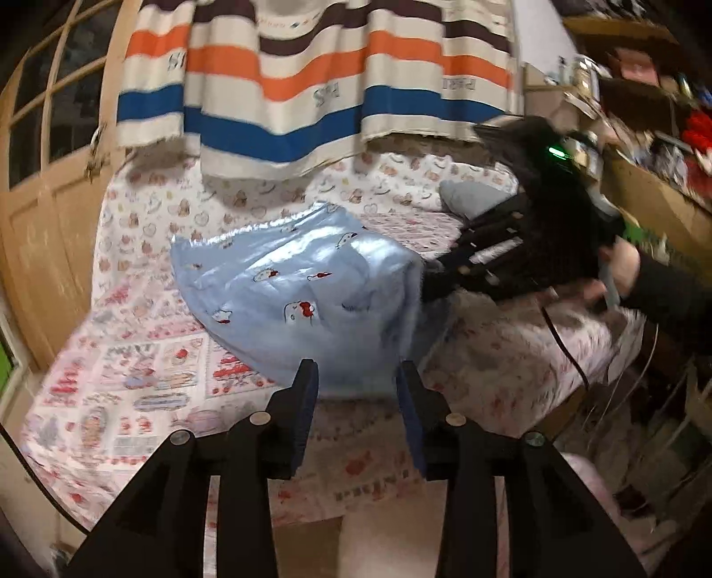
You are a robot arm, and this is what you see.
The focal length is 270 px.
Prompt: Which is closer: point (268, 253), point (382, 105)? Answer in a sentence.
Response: I'd say point (268, 253).

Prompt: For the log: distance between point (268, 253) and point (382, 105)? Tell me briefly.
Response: approx 378 mm

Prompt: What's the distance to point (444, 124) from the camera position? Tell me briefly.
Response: About 609 mm from the camera.

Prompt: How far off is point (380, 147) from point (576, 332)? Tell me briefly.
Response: ~548 mm

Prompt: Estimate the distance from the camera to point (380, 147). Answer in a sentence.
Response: Point (380, 147) sits about 569 mm away.

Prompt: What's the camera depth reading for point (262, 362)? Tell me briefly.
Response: 174 mm or so.

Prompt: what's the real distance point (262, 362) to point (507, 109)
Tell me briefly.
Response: Around 849 mm, point to point.

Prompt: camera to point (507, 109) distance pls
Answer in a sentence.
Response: Point (507, 109) sits about 550 mm away.

